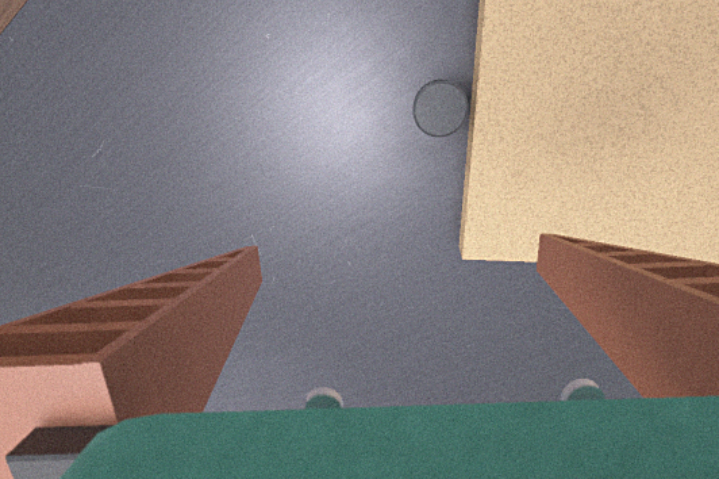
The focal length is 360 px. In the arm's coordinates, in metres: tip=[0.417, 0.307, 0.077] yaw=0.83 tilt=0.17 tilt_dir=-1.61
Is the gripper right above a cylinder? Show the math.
Cylinder: pixel (439, 108)
Spot straight below the gripper: (405, 173)
Gap right in the picture ≈ 0.020 m
Gap up in the picture ≈ 0.041 m
Picture right, in the arm's axes = (cos(yaw), sin(yaw)) = (cos(0.83), sin(0.83)) = (0.675, 0.738)
Picture up, in the arm's axes = (-sin(yaw), cos(yaw)) = (-0.738, 0.675)
Move = gap right * picture right + gap up * picture up = 0.020 * (0.675, 0.738) + 0.041 * (-0.738, 0.675) = (-0.017, 0.042) m
Goal = tip + move = (0.417, 0.307) + (-0.017, 0.042) = (0.400, 0.349) m
Distance to move = sqrt((-0.017)^2 + 0.042^2) = 0.045 m
Lined up (within 0.02 m)? 0.045 >= 0.02, so no
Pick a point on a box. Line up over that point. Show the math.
Box: pixel (634, 81)
Spot straight below the gripper: (405, 173)
Gap right in the picture ≈ 0.114 m
Gap up in the picture ≈ 0.050 m
Picture right, in the arm's axes = (cos(yaw), sin(yaw)) = (cos(0.83), sin(0.83)) = (0.675, 0.738)
Picture up, in the arm's axes = (-sin(yaw), cos(yaw)) = (-0.738, 0.675)
Move = gap right * picture right + gap up * picture up = 0.114 * (0.675, 0.738) + 0.050 * (-0.738, 0.675) = (0.040, 0.118) m
Goal = tip + move = (0.417, 0.307) + (0.040, 0.118) = (0.457, 0.425) m
Distance to move = sqrt(0.040^2 + 0.118^2) = 0.125 m
Already lined up (within 0.02 m)? 0.125 >= 0.02, so no
